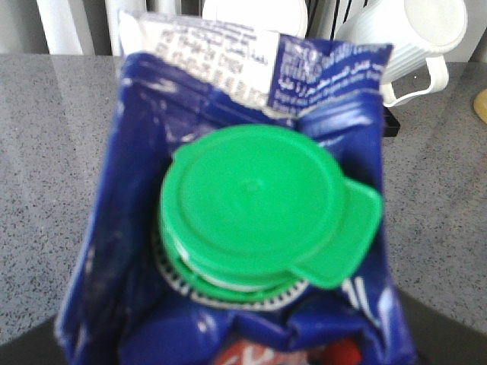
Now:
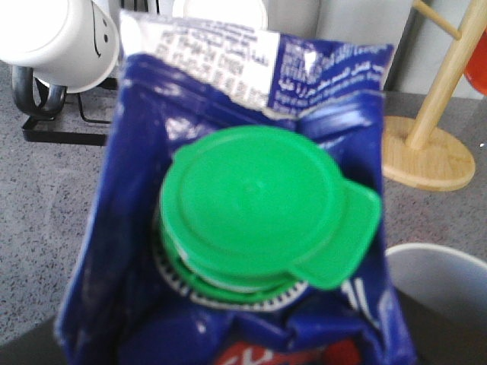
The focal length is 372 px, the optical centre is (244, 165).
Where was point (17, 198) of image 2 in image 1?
hidden
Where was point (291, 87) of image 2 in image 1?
moved
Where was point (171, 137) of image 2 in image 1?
moved
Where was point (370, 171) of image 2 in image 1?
on the gripper
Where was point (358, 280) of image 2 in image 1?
moved
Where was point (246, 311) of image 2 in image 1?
moved
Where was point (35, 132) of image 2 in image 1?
hidden
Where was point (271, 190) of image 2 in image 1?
moved
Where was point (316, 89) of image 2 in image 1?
moved
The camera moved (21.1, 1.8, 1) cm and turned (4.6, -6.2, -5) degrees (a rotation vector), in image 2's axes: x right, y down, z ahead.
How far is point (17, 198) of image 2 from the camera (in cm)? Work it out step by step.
Same point in image 1: hidden, so can't triangulate
Depth by eye: about 33.8 cm
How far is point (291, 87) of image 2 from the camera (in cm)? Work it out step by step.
Same point in image 1: it moved, so can't triangulate
Depth by eye: about 8.4 cm
